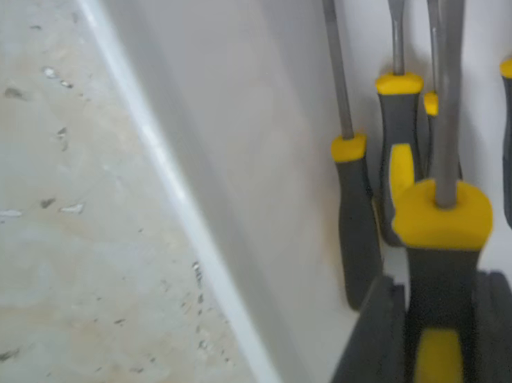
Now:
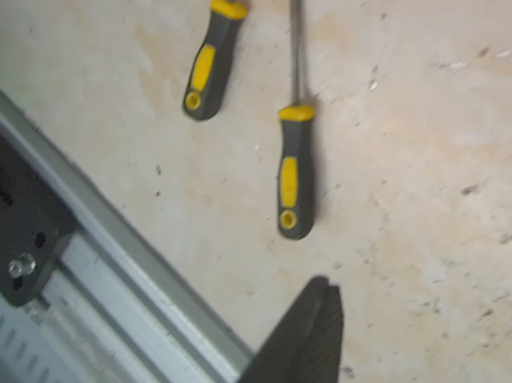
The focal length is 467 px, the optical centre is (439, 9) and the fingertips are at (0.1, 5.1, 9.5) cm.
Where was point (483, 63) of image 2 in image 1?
[44, 215]
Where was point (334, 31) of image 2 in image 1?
out of view
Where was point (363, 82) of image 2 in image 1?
out of view
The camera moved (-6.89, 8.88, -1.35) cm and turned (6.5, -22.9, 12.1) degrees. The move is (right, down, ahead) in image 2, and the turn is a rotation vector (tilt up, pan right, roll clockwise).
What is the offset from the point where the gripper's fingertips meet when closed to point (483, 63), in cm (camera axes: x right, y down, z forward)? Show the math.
In image 1: (44, 215)
Lens distortion: small
Corrected for the turn = (44, 215) rotated by (-6.5, 22.9, -12.1) degrees = (325, 285)
Parallax in y = 285 - 63 = 222 px
Pixels from centre = 285 - 9 = 276 px
Depth = (focal length · move down - pixels from centre · move ahead) / parallax = (467 · 8.88 - 276 · (-1.35)) / 222 = (4146.96 - (-372.6)) / 222 = 4519.56 / 222 = 20.4 cm
Right of the camera ≈ 1.9 cm
Down from the camera ≈ 2.2 cm
From the fingertips = (right, down, depth) - fingertips = (1.9, 2.2, 20.4) - (0.1, 5.1, 9.5) = (1.8, -2.9, 10.9) cm
Between the fingers? no
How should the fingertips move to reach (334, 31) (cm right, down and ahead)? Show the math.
In image 1: out of view, so can't triangulate
Depth ≈ 23.0 cm
Right of the camera = (x - centre x) · depth / focal length = (334 - 439) · 23.0 / 467 = -5.2 cm
Down from the camera = (y - centre y) · depth / focal length = (31 - 9) · 23.0 / 467 = 1.1 cm
From the fingertips = (right, down, depth) - fingertips = (-5.2, 1.1, 23.0) - (0.1, 5.1, 9.5) = (-5.3, -4.0, 13.5) cm
Between the fingers? no
